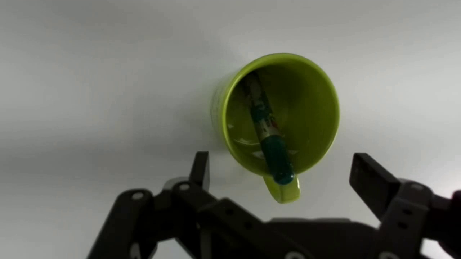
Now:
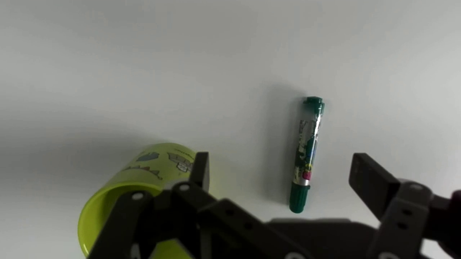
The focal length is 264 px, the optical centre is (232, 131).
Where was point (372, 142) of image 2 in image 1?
[431, 107]
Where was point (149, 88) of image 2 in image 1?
[256, 13]
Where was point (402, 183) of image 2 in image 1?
on the gripper
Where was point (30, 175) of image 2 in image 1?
[104, 79]
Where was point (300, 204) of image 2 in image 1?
hidden
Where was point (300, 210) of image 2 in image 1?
hidden
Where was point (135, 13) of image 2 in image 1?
out of view
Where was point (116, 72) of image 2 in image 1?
out of view
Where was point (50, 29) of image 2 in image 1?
out of view
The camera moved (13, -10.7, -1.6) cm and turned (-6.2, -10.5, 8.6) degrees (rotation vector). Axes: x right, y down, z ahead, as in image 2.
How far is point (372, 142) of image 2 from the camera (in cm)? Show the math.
In image 1: (431, 107)
Lens distortion: small
Without the rotation = (431, 107) rotated by (6.2, 10.5, -8.6) degrees = (517, 31)
Shift in x = 517 - 372 = 145 px
Pixels from centre = 517 - 232 = 285 px
Depth = (focal length * move right - pixels from centre * move ahead) / shift = (264 * 13 - 285 * (-1.6)) / 145 = (3432 - (-456)) / 145 = 3888 / 145 = 26.8 cm
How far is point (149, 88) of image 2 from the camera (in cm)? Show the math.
In image 1: (256, 13)
Lens distortion: small
Without the rotation = (256, 13) rotated by (6.2, 10.5, -8.6) degrees = (287, -34)
Shift in x = 287 - 149 = 138 px
Pixels from centre = 287 - 232 = 55 px
Depth = (focal length * move right - pixels from centre * move ahead) / shift = (264 * 13 - 55 * (-1.6)) / 138 = (3432 - (-88)) / 138 = 3520 / 138 = 25.5 cm
